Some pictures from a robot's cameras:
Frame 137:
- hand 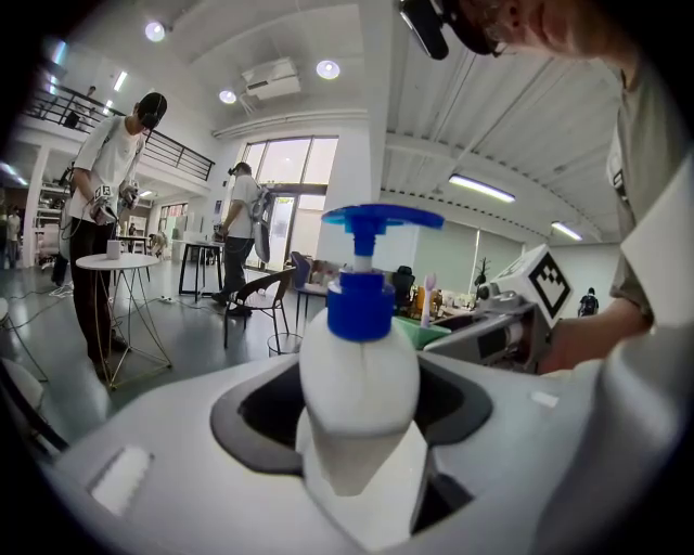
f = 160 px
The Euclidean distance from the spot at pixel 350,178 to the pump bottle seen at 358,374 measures 446cm.
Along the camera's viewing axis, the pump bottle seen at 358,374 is 6cm out.
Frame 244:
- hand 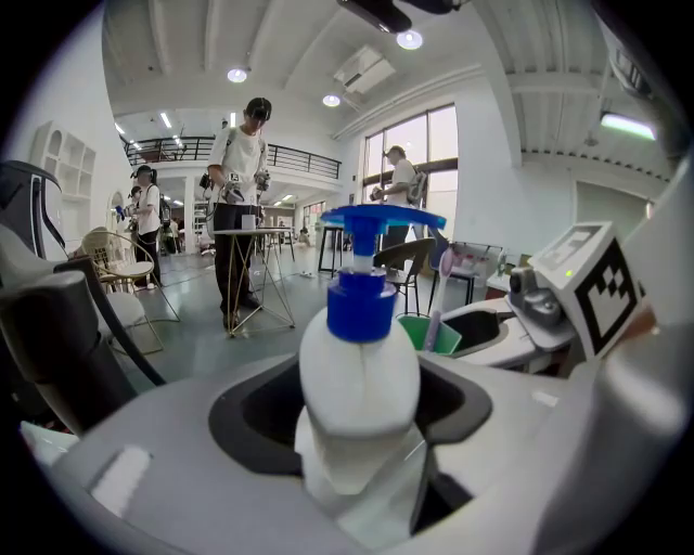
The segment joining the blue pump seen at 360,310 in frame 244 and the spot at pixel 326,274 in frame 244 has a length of 243cm.
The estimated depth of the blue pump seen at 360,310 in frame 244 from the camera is 7cm.
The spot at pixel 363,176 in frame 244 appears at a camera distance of 519cm.
